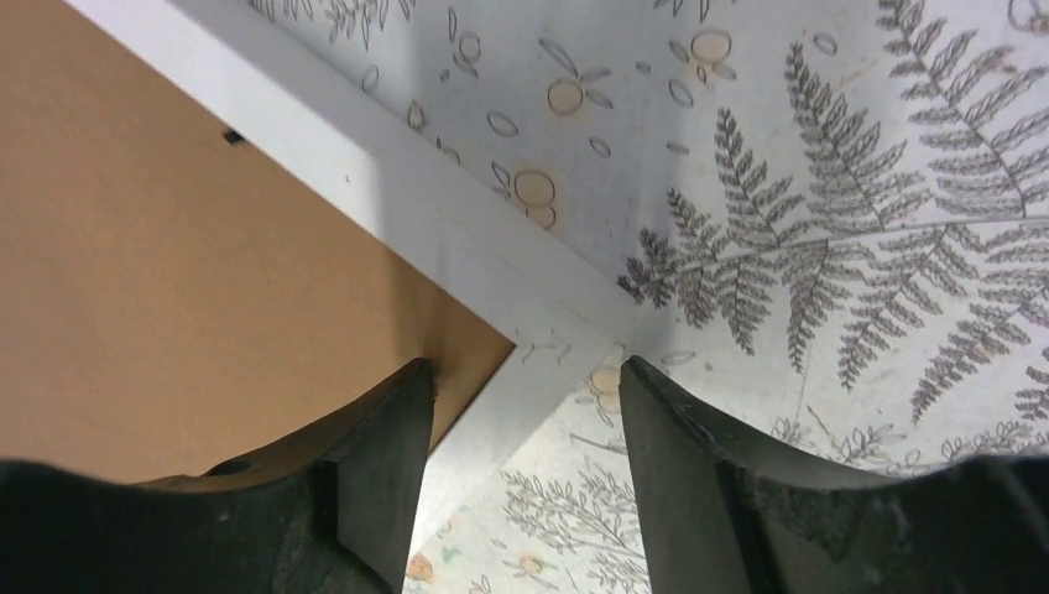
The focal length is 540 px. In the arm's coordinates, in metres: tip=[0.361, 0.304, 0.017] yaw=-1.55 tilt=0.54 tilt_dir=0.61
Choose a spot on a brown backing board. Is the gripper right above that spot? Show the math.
Brown backing board: pixel (213, 309)
Going straight down, the gripper lands at: (526, 368)
Offset right in the picture ≈ -0.107 m
Offset up in the picture ≈ 0.006 m
Picture right, in the arm's axes = (cos(yaw), sin(yaw)) = (cos(-1.55), sin(-1.55)) = (0.021, -1.000)
Picture up, in the arm's axes = (-sin(yaw), cos(yaw)) = (1.000, 0.021)
Move = offset right · picture right + offset up · picture up = -0.107 · (0.021, -1.000) + 0.006 · (1.000, 0.021) = (0.004, 0.107) m
Target = tip + move = (0.361, 0.304) + (0.004, 0.107) = (0.365, 0.411) m
Length of the move = √(0.004² + 0.107²) = 0.107 m
Lined up (within 0.02 m)? 0.107 ≥ 0.02, so no
